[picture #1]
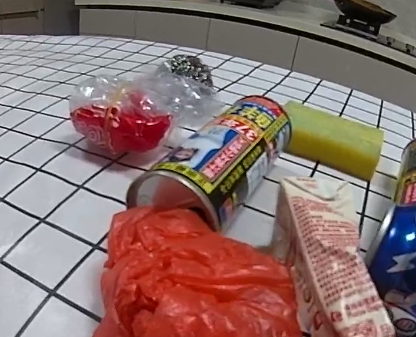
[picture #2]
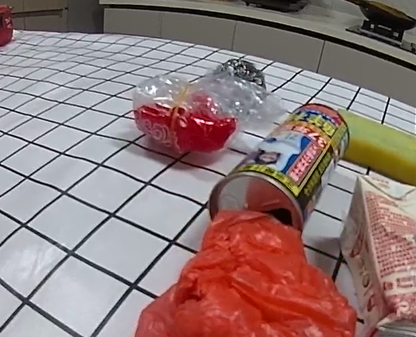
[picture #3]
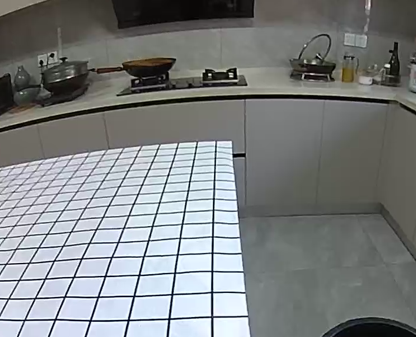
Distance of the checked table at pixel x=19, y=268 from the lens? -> Roughly 46.4 centimeters
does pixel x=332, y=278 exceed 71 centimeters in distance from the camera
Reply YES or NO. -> YES
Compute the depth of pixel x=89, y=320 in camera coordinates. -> Roughly 35.8 centimeters
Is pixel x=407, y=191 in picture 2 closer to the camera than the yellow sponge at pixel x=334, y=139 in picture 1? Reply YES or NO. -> YES
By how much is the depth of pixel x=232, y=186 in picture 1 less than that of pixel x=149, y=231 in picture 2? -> 2.8 centimeters
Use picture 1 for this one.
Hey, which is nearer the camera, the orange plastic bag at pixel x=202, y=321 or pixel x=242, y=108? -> The orange plastic bag at pixel x=202, y=321
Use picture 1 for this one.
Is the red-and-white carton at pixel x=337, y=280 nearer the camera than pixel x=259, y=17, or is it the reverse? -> The red-and-white carton at pixel x=337, y=280
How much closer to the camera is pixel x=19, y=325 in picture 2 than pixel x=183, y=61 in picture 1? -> 18.0 centimeters
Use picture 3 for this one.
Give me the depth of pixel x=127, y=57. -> Roughly 239.6 centimeters
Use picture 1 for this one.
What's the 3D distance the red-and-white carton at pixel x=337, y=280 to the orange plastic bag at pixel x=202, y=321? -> Roughly 5.0 centimeters
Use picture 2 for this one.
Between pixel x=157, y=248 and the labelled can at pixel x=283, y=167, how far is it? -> Roughly 8.2 centimeters
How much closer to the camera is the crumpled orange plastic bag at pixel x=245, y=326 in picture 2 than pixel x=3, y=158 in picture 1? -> 16.8 centimeters
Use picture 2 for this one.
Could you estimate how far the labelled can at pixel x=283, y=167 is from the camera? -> Roughly 18.4 centimeters
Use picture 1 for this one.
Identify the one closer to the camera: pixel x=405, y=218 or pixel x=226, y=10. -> Pixel x=405, y=218
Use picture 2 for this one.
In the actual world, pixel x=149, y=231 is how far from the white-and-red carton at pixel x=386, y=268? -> Roughly 13.5 centimeters
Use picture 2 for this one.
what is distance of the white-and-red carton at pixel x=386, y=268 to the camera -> Roughly 12.4 centimeters
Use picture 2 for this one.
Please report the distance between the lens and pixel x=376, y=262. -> Roughly 12.9 centimeters
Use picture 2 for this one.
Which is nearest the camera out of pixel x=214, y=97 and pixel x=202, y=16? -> Pixel x=214, y=97
